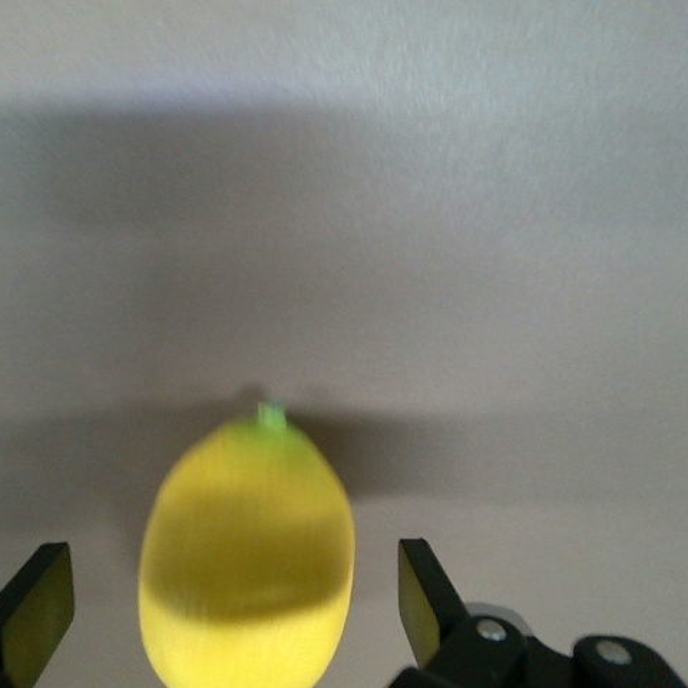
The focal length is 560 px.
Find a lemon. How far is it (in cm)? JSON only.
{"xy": [248, 548], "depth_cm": 13.3}
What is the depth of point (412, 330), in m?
0.159
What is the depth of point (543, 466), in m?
0.173
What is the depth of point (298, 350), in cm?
16.2
